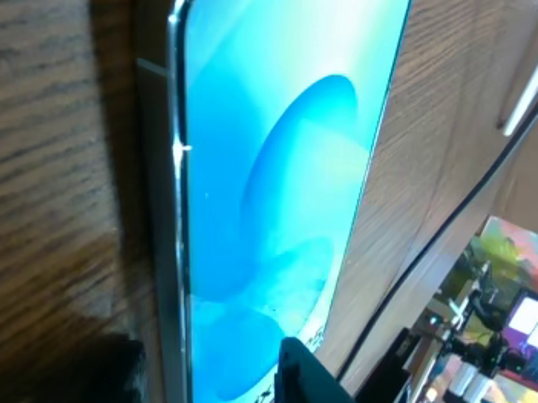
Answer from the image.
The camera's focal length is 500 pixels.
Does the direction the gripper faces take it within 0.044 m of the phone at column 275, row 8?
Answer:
No.
